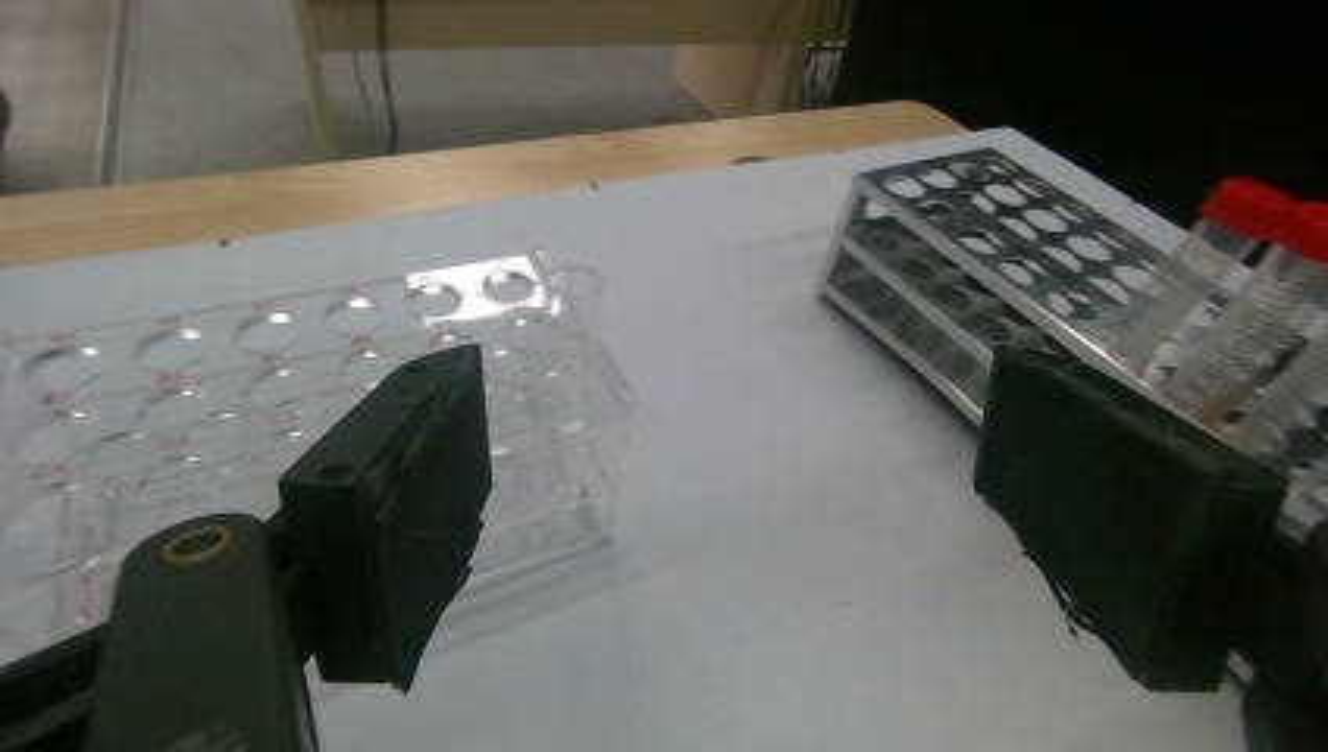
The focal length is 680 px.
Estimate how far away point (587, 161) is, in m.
0.478
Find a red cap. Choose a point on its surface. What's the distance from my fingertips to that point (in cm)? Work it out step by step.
Where the fingertips would meet: pixel (723, 388), depth ≈ 11.2 cm
Red cap: pixel (1248, 205), depth ≈ 20.4 cm
Ahead = object depth - fingertip depth = 20.4 - 11.2 = 9.2 cm
Right of the fingertips ≈ 16.7 cm
Down from the fingertips ≈ -5.4 cm
Total distance = sqrt(ahead^2 + right^2 + down^2) = sqrt(9.2^2 + 16.7^2 + (-5.4)^2) = 19.8 cm
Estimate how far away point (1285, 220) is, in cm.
20.3
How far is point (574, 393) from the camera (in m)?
0.197
